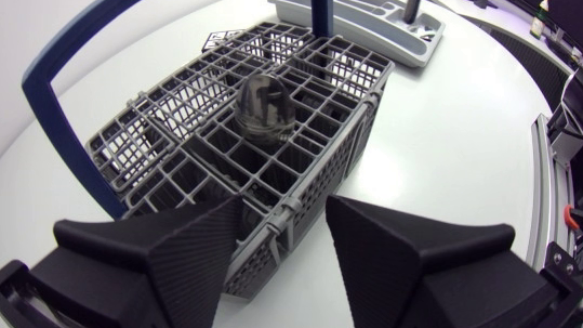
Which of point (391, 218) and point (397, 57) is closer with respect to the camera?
point (391, 218)

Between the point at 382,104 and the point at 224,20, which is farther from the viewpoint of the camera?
the point at 224,20

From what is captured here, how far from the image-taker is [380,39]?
0.362 meters

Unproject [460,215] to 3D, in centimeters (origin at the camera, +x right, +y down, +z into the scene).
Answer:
(19.0, 6.4, 22.6)

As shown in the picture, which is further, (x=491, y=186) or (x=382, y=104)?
(x=382, y=104)

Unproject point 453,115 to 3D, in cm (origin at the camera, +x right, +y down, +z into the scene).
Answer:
(25.2, -6.8, 31.4)

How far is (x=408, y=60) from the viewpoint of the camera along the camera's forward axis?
0.361m

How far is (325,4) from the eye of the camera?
0.173 metres

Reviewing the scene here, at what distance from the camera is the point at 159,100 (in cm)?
16.6

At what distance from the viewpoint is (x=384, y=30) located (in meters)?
0.416

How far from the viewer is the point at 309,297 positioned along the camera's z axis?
0.193m

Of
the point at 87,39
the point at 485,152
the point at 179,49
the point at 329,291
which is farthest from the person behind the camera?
the point at 179,49

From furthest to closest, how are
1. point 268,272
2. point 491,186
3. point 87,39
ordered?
point 491,186 > point 268,272 > point 87,39

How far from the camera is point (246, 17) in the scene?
0.509 m

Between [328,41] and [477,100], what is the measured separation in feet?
1.093

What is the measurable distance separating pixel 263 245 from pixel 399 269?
9.0 cm

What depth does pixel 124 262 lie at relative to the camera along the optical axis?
0.124 feet

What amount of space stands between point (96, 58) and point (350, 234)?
2.235 feet

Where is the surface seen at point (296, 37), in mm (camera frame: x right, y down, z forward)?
(6, -117, 207)

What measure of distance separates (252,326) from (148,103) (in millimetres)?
204

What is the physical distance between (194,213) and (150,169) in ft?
0.263

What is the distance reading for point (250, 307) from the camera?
0.612 feet

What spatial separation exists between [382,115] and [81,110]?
0.532 m
